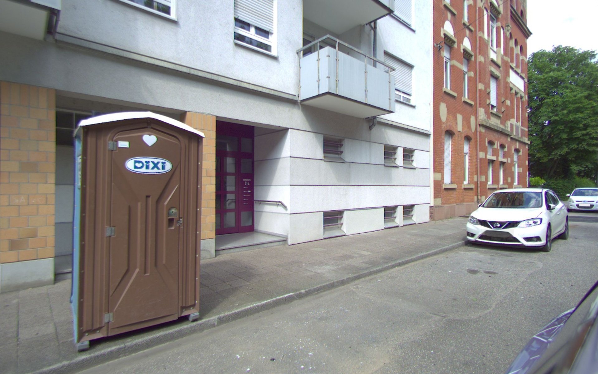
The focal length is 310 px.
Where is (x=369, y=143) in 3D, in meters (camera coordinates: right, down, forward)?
(2.38, -1.21, 9.89)

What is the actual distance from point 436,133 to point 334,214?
688 cm

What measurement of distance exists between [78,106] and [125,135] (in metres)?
3.92

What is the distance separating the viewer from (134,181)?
10.1 ft

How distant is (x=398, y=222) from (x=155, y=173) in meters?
9.50

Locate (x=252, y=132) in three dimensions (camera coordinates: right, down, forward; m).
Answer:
(-1.21, -1.39, 8.79)

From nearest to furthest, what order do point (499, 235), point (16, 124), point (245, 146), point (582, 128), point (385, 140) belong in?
1. point (16, 124)
2. point (499, 235)
3. point (245, 146)
4. point (385, 140)
5. point (582, 128)

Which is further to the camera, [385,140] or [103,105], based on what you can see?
[385,140]

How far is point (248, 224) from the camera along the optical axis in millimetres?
9114

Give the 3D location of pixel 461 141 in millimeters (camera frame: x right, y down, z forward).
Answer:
(7870, -1912, 14621)

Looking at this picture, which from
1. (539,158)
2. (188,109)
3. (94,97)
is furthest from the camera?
(539,158)

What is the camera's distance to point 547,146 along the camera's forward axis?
38710 millimetres

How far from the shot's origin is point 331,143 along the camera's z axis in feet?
29.4

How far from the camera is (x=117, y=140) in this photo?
2961 mm

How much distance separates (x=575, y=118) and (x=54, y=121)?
48.6 metres

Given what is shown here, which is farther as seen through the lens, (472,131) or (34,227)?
(472,131)

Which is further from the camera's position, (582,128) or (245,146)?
(582,128)

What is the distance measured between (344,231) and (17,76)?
301 inches

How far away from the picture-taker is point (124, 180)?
302 cm

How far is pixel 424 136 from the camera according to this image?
12.3 m

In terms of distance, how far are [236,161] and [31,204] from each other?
4652mm

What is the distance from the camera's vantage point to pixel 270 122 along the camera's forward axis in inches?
286

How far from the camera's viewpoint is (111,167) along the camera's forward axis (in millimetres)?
2957
